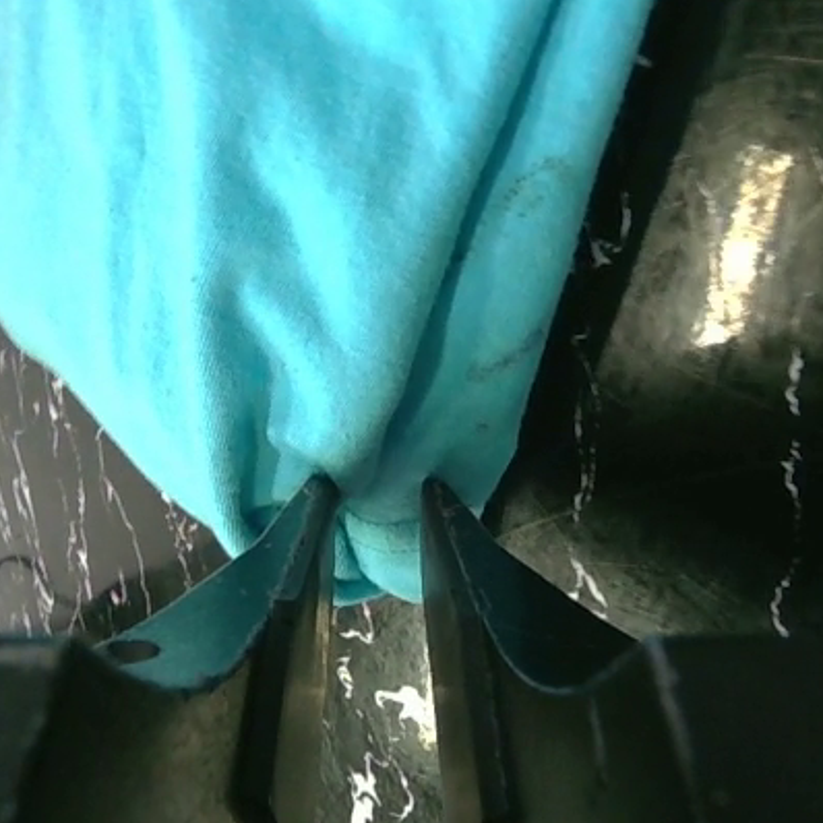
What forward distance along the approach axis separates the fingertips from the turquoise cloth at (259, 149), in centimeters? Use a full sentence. The fingertips would draw level with the turquoise cloth at (259, 149) after a forward move of 3.6 centimeters.
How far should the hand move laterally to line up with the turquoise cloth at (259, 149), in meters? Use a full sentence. I need to move sideways to line up with the turquoise cloth at (259, 149), and the move is 0.019 meters left.
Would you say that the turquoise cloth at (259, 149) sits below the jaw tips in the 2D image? No.
